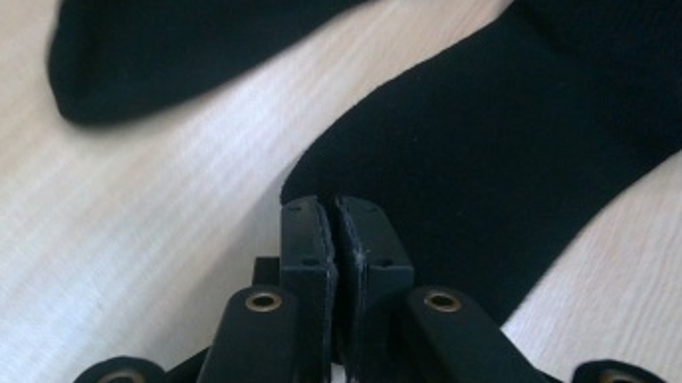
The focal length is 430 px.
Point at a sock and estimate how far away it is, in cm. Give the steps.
Position in the image: (492, 145)
Edge pixels: (454, 48), (598, 209)
Apparent span = √((598 − 454)² + (209 − 48)²) = 216 px
Real span ≈ 7.9 cm
Distance from the camera = focal length × real span ÷ apparent span = 430 × 7.9 ÷ 216 = 15.7 cm
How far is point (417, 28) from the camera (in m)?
0.176
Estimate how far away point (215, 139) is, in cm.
14.7
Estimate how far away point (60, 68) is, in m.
0.151
